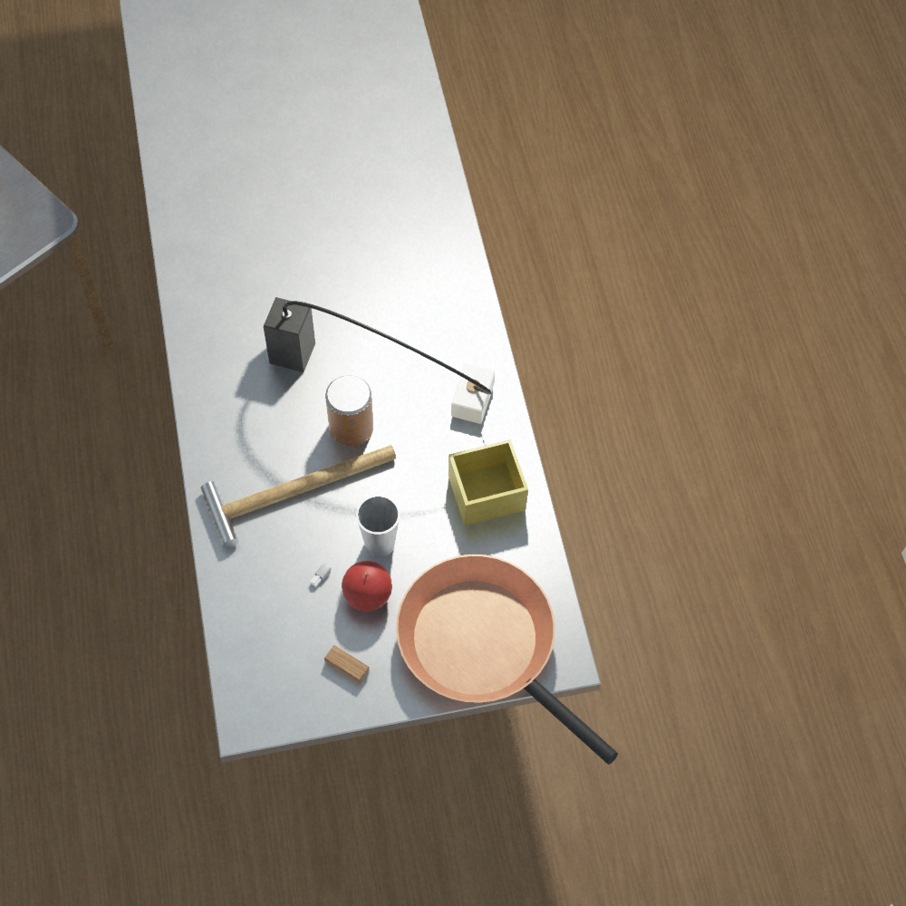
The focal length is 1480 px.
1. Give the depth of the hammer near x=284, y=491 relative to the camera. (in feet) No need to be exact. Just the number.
8
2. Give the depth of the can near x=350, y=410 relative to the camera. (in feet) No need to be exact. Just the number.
8
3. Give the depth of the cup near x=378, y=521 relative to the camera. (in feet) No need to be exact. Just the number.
8
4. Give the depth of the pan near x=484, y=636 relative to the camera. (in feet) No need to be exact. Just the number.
7
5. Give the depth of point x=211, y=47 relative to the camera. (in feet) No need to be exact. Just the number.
9
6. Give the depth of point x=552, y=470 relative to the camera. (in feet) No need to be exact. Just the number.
11
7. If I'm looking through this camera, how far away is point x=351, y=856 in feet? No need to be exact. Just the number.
9
